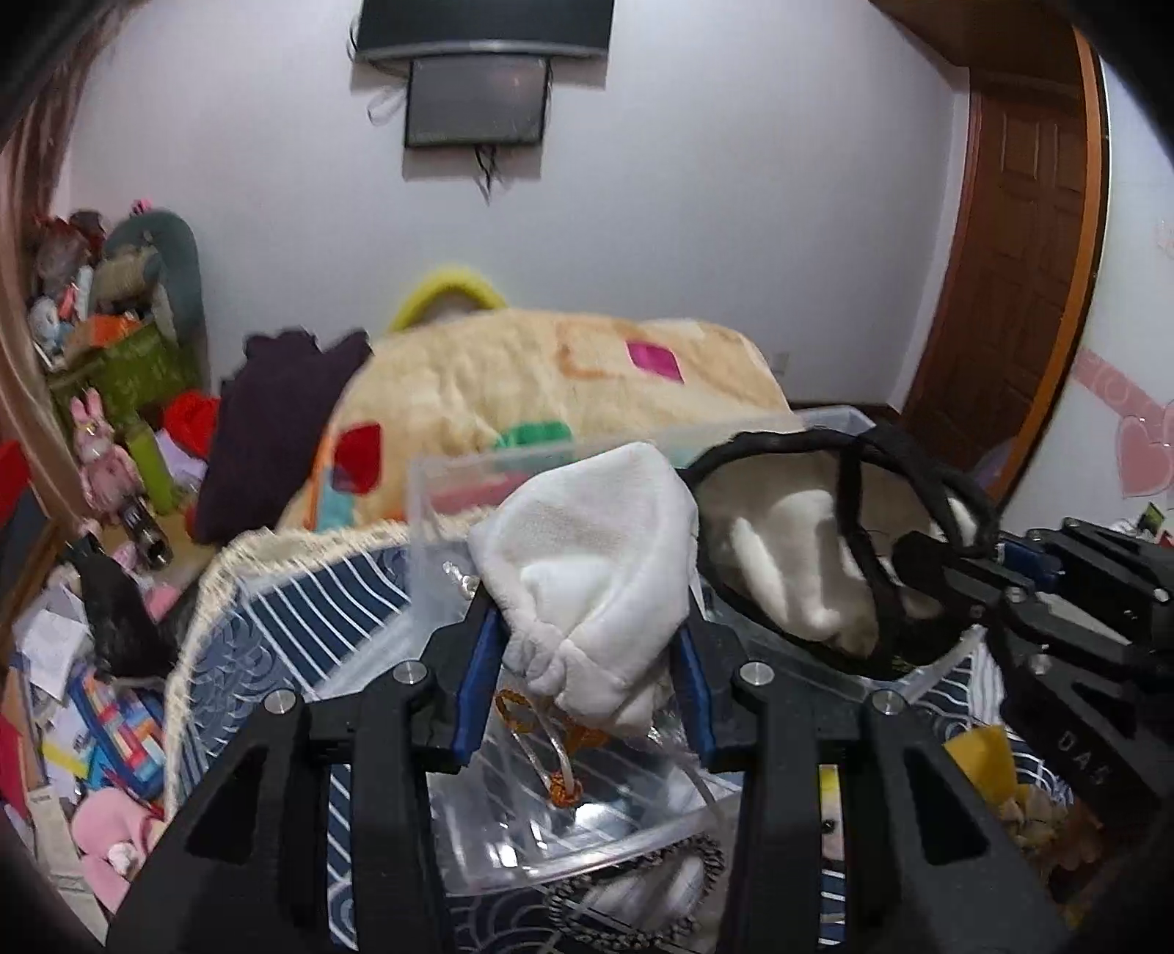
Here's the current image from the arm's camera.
### Is the white drawstring pouch or the beige blanket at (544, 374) the nearer one?
white drawstring pouch

### If you measured from the camera, would the blue patterned bedspread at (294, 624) or the dark purple garment be closer?
blue patterned bedspread

### Measure how far the dark purple garment at (272, 433) and the blue patterned bedspread are from each other. (Unit: inches) Round it. Leave out the unit.
16

